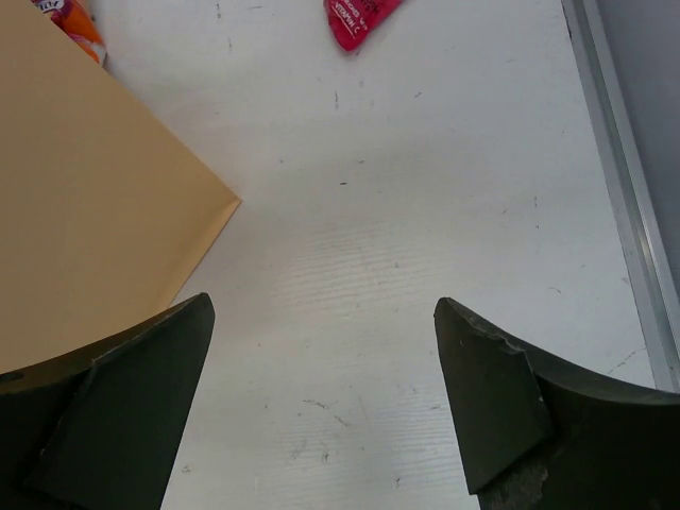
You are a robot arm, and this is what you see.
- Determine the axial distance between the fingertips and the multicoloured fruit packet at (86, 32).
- Roughly 282 millimeters ahead of the tips.
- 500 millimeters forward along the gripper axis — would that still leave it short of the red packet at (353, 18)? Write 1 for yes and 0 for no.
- 0
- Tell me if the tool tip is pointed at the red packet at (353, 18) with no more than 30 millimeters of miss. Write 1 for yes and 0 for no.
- 1
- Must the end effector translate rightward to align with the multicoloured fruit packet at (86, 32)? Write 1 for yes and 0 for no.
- 0
